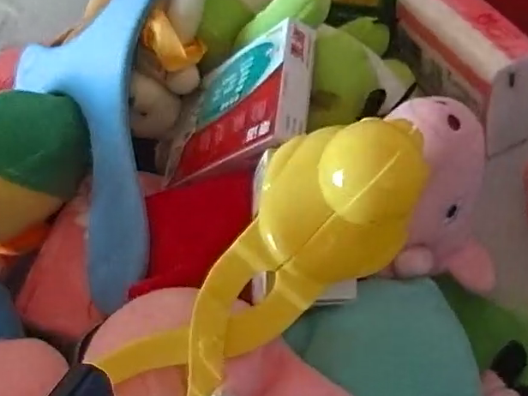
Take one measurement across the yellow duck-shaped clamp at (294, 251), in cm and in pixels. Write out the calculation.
Actual span ≈ 10.7 cm
Edge pixels: (187, 377), (405, 122)
Span in the image = √((405 − 187)² + (377 − 122)²) = 335 px
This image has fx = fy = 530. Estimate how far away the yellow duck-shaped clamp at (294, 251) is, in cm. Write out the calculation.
Depth = focal length × actual span / span in the image = 530 × 10.7 / 335 = 16.9 cm
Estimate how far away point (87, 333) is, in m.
0.252
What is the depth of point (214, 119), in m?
0.271
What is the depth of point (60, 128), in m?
0.276
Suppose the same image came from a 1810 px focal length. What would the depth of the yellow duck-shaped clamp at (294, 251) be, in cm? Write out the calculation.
Depth = focal length × actual span / span in the image = 1810 × 10.7 / 335 = 57.8 cm
